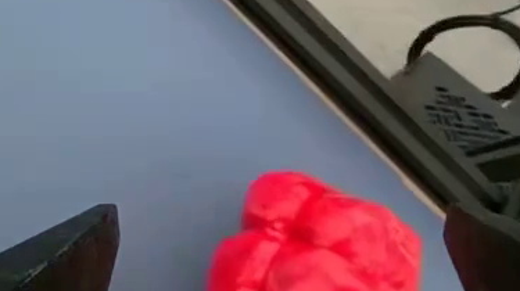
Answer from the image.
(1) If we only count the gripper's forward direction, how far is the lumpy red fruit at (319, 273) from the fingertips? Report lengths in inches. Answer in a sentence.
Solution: For the fingertips to be even with the lumpy red fruit at (319, 273), the arm must advance 0.5 in.
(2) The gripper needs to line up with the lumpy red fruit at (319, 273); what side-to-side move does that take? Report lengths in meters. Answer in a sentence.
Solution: Laterally, the lumpy red fruit at (319, 273) lies away from the gripper tips by 0.013 m to the right.
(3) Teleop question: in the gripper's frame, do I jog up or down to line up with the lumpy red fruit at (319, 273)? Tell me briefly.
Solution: The gripper should go down.
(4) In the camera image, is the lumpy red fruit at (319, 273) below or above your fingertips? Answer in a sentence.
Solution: In the camera image, the lumpy red fruit at (319, 273) is below the fingertips.
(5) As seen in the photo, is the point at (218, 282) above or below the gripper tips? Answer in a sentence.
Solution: In the photo, the point at (218, 282) is below the gripper tips.
